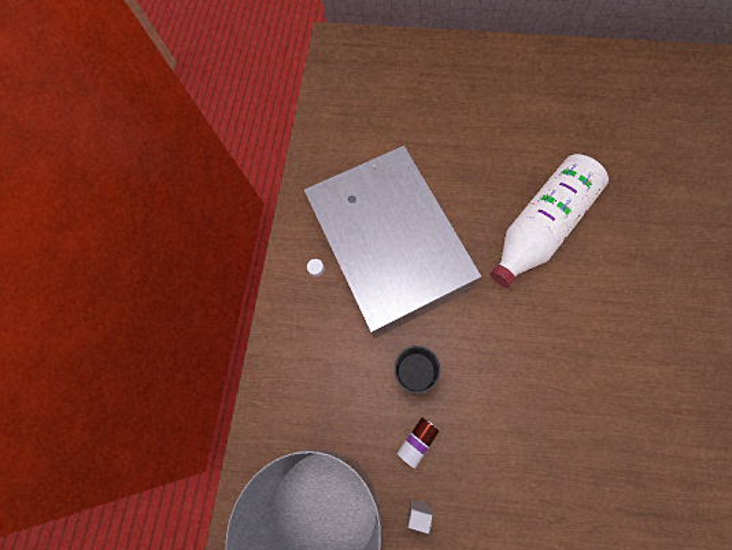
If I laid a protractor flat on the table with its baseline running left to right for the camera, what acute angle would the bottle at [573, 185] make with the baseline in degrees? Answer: 48 deg
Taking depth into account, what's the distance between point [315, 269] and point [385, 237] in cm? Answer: 10.9 centimeters
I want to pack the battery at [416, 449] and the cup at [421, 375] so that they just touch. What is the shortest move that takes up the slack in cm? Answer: 2.7 centimeters
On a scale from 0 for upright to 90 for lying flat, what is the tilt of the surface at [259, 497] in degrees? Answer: 5 deg
